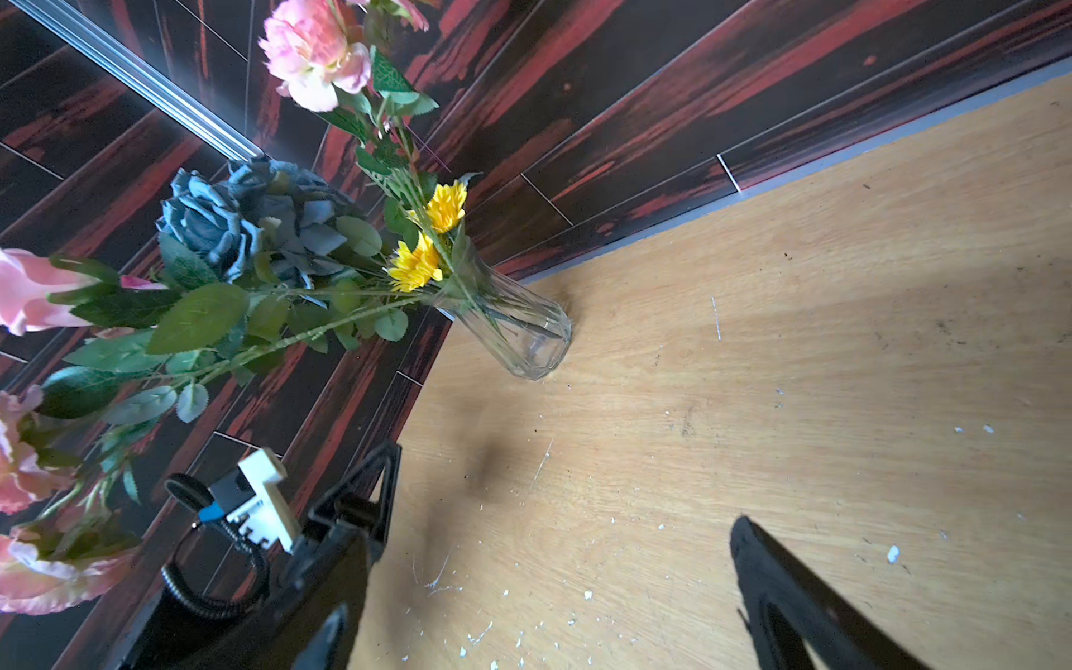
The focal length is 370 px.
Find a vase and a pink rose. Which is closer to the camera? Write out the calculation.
Vase: at (519, 324), depth: about 46.4 cm
Pink rose: at (314, 59), depth: about 24.4 cm
Compare the depths: 24.4 < 46.4
Closer: pink rose
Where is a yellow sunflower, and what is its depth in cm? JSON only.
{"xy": [415, 271], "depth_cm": 40.5}
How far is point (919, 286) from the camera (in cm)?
25.6
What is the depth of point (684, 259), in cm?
43.2
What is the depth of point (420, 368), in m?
0.87
